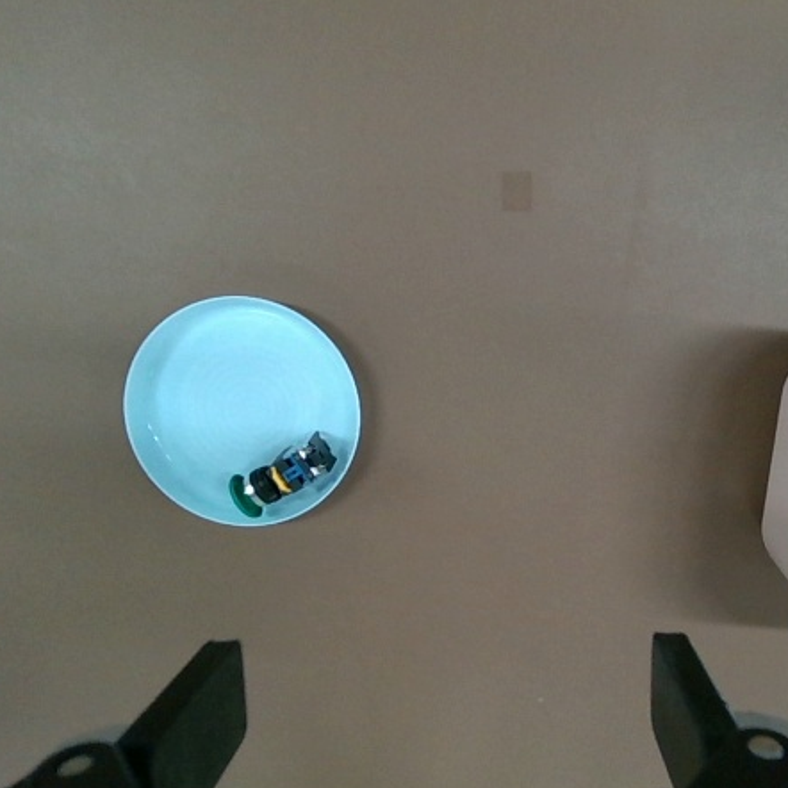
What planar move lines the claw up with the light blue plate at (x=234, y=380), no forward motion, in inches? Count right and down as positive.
(-7.9, -1.4)
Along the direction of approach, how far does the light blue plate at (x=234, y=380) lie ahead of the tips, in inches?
15.4
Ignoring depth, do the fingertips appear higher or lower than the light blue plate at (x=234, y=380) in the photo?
lower
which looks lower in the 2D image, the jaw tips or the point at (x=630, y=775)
the point at (x=630, y=775)
